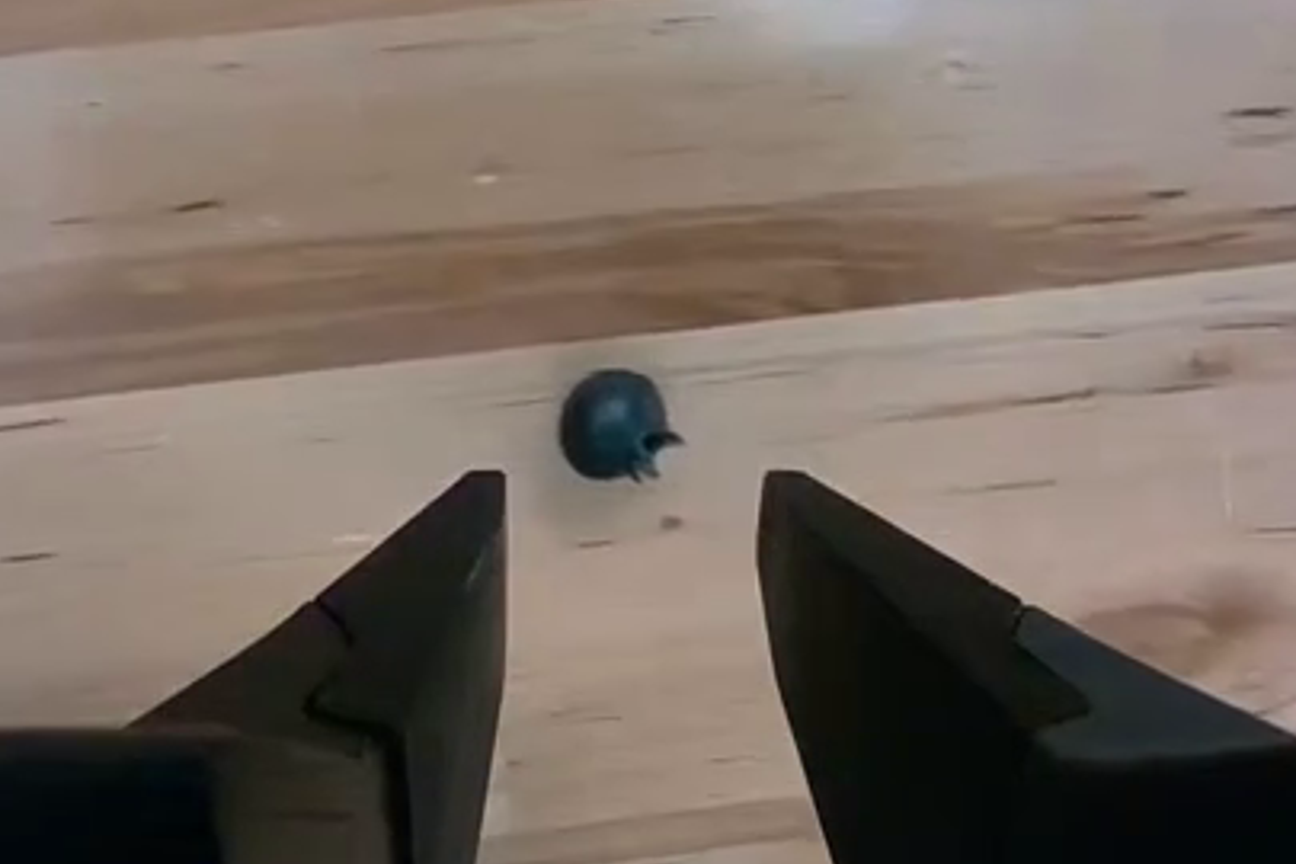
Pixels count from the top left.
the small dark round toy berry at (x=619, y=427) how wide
0.015 metres
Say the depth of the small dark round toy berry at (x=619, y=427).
0.135 metres
